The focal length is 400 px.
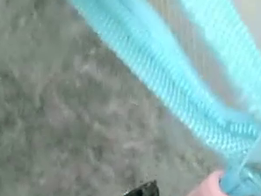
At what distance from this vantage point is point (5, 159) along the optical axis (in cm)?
19.1

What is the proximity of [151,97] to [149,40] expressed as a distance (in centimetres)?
7.7

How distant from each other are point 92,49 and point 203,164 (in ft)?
0.25

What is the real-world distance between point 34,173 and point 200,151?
77mm

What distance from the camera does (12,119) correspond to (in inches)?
7.66

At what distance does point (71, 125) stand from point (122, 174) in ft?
0.11

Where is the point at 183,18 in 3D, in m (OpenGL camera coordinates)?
(0.026, 0.039, -0.197)

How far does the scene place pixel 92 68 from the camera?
0.20m

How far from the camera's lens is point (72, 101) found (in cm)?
19.4

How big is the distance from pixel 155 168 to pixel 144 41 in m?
0.08

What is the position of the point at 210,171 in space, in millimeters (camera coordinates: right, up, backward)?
(38, -35, -184)

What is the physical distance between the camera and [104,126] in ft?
0.63

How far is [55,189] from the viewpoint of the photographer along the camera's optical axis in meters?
0.19

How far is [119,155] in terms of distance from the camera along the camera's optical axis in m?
0.19

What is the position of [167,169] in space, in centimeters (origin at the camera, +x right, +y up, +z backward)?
(1.7, -3.4, -18.5)

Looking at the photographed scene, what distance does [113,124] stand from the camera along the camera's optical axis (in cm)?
19.1

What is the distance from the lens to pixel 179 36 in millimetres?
196

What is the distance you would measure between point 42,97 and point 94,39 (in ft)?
0.12
